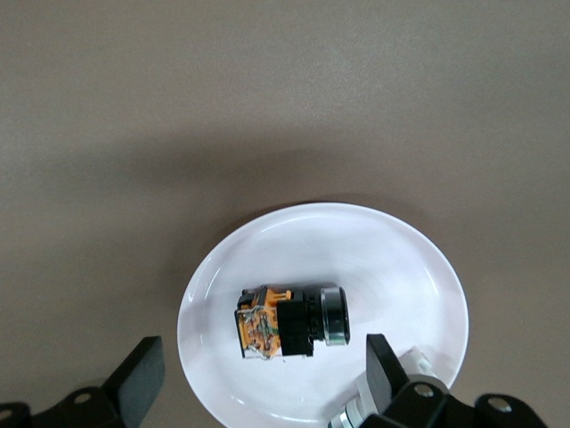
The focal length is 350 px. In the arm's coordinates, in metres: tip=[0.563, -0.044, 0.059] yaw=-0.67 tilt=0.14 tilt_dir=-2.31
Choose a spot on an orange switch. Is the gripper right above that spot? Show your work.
Orange switch: at (289, 324)
Where the gripper would land: (270, 282)
Error right in the picture: about 0.013 m
Error up in the picture: about -0.014 m
Picture right, in the arm's axes = (cos(yaw), sin(yaw)) = (cos(-0.67), sin(-0.67)) = (0.784, -0.621)
Picture up, in the arm's axes = (-sin(yaw), cos(yaw)) = (0.621, 0.784)
Move = error right * picture right + error up * picture up = 0.013 * (0.784, -0.621) + (-0.014) * (0.621, 0.784) = (0.001, -0.019) m
Target = tip + move = (0.563, -0.044) + (0.001, -0.019) = (0.564, -0.063) m
Length of the move = sqrt(0.001^2 + (-0.019)^2) = 0.019 m
Lined up (within 0.02 m)? 0.019 < 0.02, so yes
